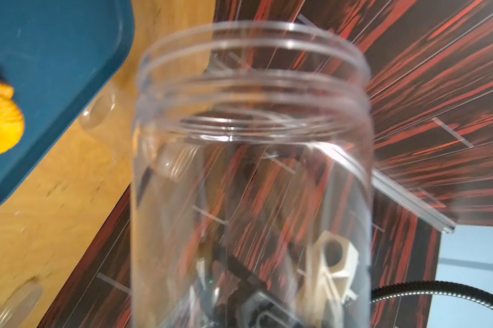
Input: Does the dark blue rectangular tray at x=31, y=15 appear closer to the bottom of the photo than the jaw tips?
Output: no
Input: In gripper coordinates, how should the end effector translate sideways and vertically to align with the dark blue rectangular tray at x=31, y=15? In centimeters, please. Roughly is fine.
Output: 14 left; 10 up
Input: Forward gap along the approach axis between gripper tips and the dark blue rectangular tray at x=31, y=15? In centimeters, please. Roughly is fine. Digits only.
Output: 13
